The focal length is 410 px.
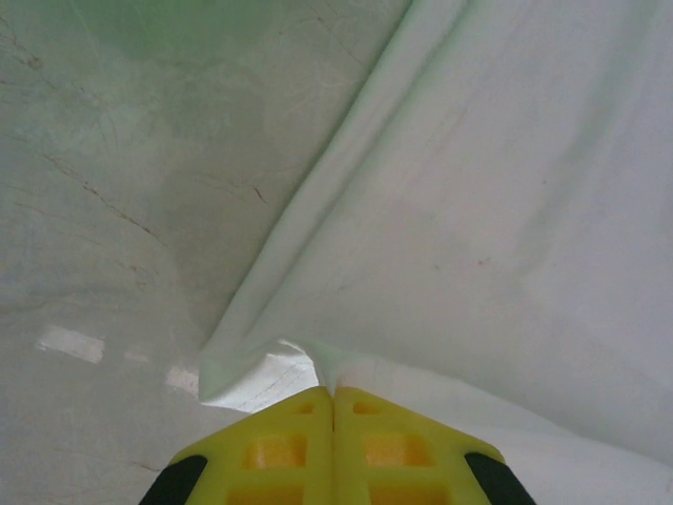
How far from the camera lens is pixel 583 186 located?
0.604 feet

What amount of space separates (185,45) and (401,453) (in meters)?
0.130

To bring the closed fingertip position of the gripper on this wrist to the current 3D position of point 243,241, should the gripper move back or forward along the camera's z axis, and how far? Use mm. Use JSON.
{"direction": "forward", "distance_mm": 60}

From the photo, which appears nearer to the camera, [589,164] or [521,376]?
[589,164]

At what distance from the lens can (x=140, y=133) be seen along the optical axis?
134 millimetres

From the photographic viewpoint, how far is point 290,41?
0.137 meters

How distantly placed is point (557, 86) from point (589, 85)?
1.6cm

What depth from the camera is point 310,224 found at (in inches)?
6.19

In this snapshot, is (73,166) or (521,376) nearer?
(73,166)

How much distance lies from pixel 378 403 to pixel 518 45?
0.486 ft

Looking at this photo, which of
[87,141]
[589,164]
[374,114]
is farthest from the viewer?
[589,164]

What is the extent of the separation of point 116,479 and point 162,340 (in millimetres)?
65

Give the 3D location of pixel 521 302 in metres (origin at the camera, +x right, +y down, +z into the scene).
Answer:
(0.090, 0.023, 0.194)

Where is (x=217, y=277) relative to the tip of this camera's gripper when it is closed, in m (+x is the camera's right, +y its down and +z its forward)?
(-0.043, -0.027, 0.061)

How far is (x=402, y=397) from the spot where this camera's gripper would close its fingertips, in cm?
10.9

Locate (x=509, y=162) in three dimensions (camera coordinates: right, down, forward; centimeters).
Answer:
(7.5, -3.8, 17.1)

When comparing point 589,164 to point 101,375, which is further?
point 589,164

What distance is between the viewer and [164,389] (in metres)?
0.161

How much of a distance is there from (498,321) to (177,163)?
15.5 cm

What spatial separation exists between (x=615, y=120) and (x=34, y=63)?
220 mm

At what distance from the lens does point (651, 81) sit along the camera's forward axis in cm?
17.7

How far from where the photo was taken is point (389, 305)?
0.577ft

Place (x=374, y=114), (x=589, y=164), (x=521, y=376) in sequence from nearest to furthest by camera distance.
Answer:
(x=374, y=114), (x=589, y=164), (x=521, y=376)

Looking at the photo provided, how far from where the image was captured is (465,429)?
209 millimetres

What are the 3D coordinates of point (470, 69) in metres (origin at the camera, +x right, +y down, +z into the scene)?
(0.053, -0.070, 0.156)

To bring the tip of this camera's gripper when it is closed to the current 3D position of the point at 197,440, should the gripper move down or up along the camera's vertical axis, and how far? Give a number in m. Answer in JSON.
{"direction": "down", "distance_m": 0.043}

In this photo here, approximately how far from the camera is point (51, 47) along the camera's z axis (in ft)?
0.398
